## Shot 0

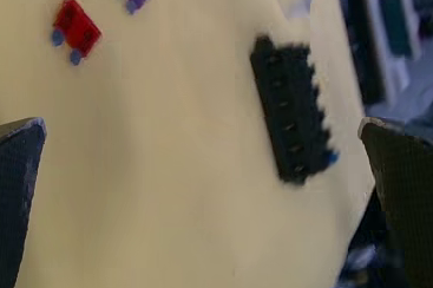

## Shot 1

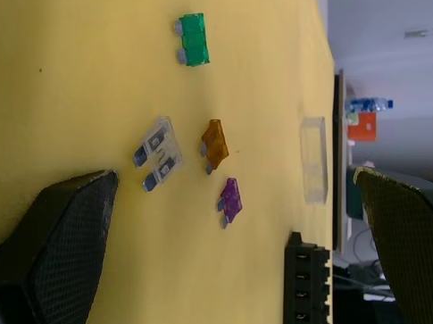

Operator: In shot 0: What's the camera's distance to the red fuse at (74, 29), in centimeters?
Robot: Maybe 16.2 cm.
